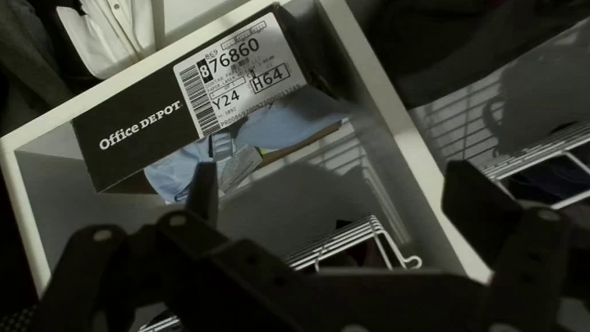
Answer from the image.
The white printed label located at (x=243, y=71) is roughly 0.071 meters across.
The length of the white printed label located at (x=243, y=71) is about 0.101 meters.
The white printed label located at (x=243, y=71) lies at roughly 0.357 meters from the camera.
